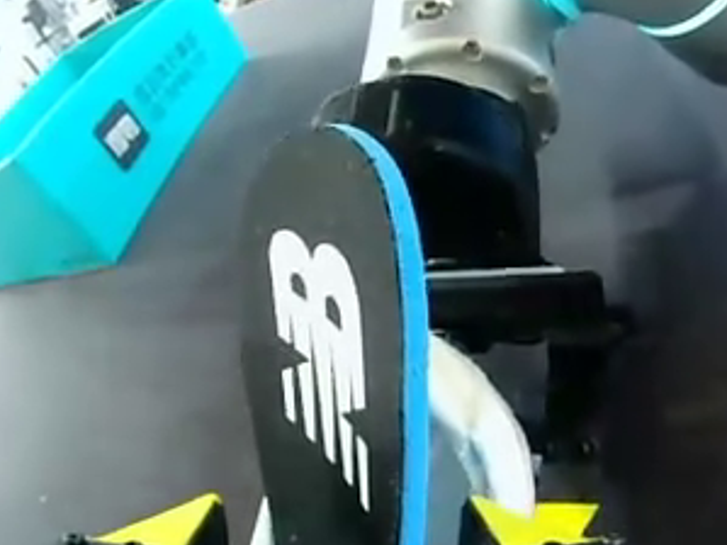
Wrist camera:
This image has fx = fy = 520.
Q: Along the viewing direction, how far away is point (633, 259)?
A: 24.3 cm.
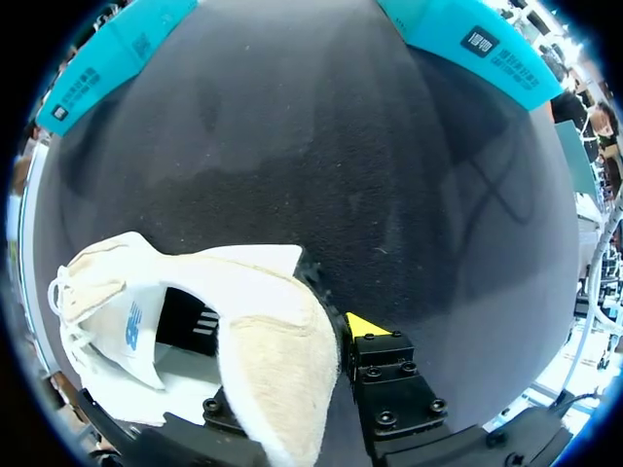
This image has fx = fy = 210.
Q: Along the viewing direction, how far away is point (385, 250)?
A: 15.6 cm.
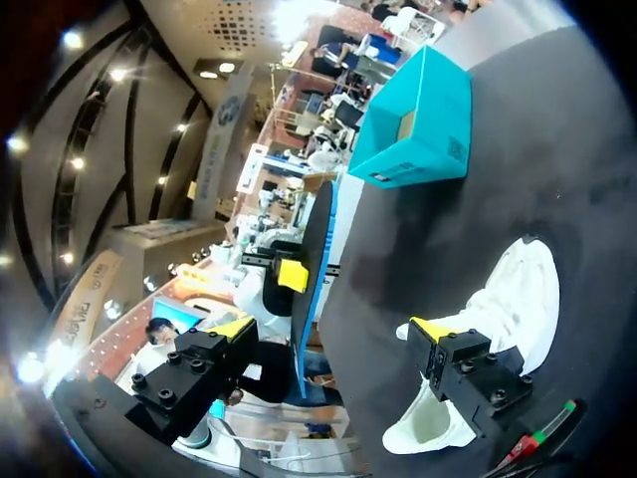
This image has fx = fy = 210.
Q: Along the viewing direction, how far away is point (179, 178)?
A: 502.2 cm.
